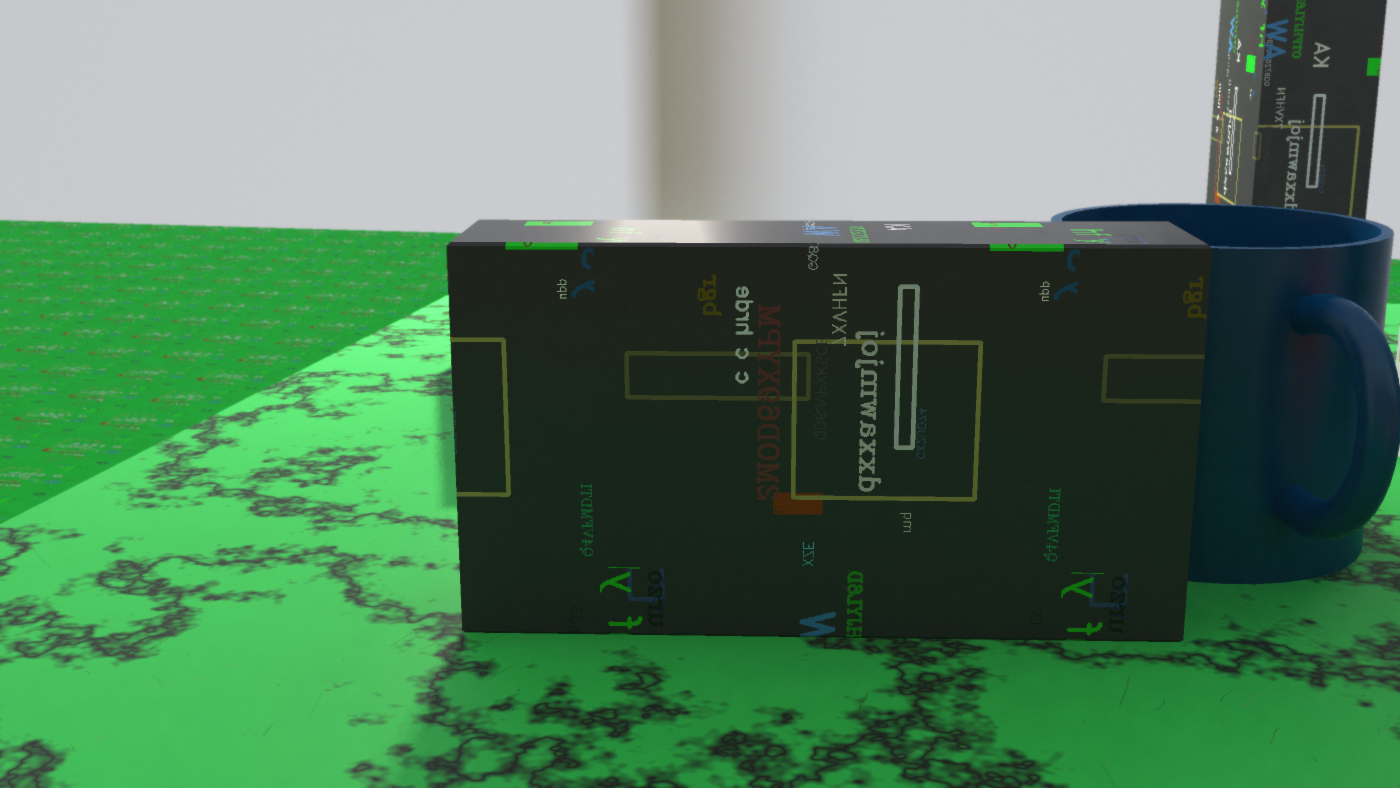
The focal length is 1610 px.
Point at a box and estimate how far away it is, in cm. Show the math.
Location: (827, 427)
Edges: (454, 422), (1198, 432)
Size in pixels = √((1198 − 454)² + (432 − 422)²) = 744 px
Actual size ≈ 17.2 cm
Distance = focal length × actual size ÷ size in pixels = 1610 × 17.2 ÷ 744 = 37.2 cm
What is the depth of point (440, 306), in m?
0.797
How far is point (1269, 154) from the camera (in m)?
0.597
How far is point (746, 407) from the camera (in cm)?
37.4
